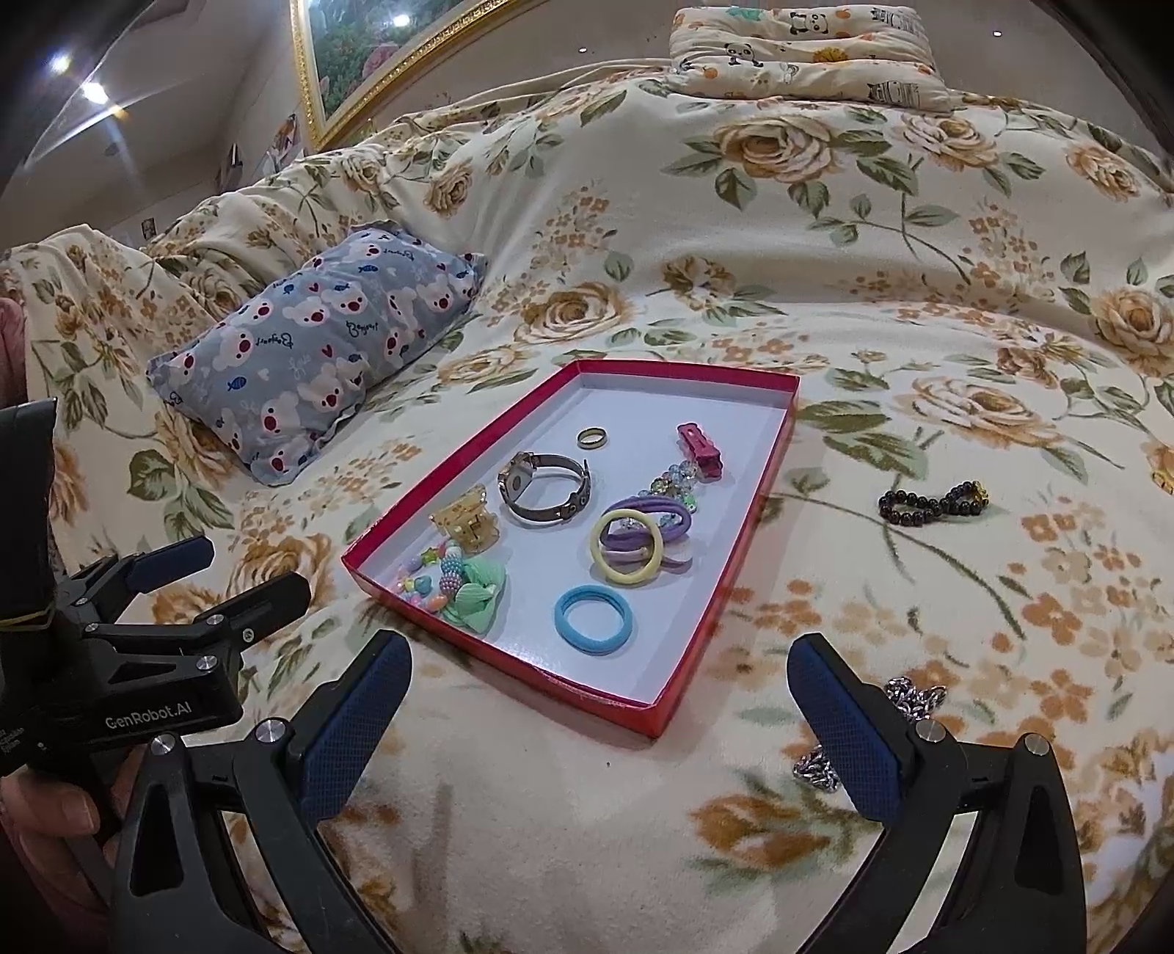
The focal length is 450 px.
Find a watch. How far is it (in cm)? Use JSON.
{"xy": [515, 475], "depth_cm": 30.1}
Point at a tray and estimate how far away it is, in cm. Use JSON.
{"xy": [633, 687], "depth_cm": 18.0}
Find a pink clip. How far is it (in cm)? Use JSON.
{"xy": [698, 445], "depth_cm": 29.7}
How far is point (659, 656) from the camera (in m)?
0.190
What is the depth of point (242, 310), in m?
0.481
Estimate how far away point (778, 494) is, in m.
0.262
